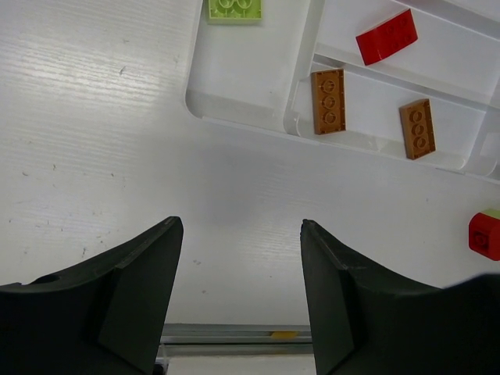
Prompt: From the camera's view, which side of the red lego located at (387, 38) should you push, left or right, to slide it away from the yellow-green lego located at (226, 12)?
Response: left

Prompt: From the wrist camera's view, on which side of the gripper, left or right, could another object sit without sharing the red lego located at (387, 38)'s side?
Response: left

